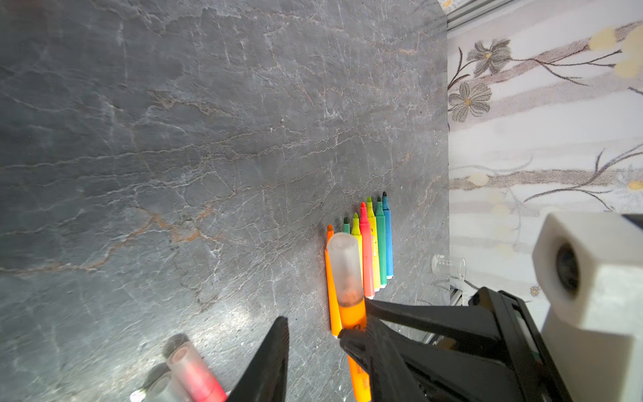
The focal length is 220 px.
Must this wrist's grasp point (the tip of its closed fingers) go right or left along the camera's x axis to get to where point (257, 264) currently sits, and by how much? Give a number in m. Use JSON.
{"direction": "left", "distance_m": 0.060}

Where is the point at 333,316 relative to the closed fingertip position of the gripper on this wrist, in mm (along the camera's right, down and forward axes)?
(6, 73, 158)

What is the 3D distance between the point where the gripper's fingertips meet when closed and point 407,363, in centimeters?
5.0

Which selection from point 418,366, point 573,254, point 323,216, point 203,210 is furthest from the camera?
point 323,216

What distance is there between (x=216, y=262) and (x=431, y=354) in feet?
0.49

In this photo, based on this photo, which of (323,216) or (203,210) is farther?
(323,216)

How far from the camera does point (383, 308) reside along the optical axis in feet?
0.43

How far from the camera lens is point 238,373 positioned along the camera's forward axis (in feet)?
0.59

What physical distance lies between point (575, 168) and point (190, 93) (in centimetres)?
73.3

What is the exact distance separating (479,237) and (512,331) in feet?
2.01

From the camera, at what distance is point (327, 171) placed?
0.835ft

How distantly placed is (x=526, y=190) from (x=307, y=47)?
626 millimetres

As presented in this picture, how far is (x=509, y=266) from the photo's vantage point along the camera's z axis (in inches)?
23.58

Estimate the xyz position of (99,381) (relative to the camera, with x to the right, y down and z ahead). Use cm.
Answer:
(-12.7, 9.4, 12.4)

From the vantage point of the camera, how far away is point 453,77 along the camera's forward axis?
648 millimetres

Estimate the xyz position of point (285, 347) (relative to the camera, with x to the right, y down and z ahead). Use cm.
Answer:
(-1.6, 5.2, 8.4)

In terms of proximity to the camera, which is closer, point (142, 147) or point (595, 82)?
point (142, 147)

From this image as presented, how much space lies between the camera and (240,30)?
0.18 m

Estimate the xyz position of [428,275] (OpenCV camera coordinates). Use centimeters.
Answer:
(21.7, 15.6, 48.9)

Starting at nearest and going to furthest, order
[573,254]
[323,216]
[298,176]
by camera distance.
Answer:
[573,254] < [298,176] < [323,216]

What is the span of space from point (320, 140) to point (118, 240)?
0.18 meters

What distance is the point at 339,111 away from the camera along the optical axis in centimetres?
26.9

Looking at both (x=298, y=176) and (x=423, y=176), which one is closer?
(x=298, y=176)

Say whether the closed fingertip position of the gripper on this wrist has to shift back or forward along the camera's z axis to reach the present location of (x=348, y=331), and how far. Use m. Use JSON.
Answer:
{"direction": "forward", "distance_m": 0.030}

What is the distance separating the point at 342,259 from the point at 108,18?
0.18 meters

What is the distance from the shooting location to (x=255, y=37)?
189 mm

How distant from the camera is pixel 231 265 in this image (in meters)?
0.18
